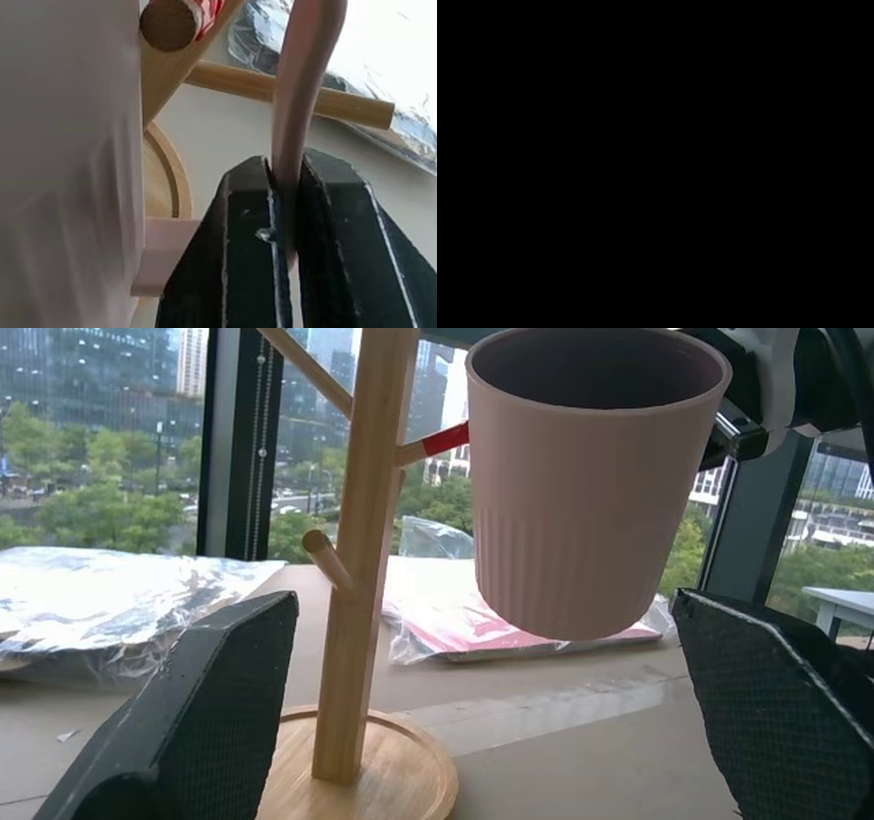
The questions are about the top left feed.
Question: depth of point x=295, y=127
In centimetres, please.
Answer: 8.2 cm.

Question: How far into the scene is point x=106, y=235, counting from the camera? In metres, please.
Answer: 0.097 m.

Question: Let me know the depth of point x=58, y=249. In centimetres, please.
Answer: 8.6 cm.

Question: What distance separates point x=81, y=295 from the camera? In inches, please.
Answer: 3.9 in.

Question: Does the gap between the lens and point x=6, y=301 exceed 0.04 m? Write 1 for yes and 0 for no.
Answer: 1

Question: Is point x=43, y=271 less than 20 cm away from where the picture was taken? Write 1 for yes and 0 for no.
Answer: 1

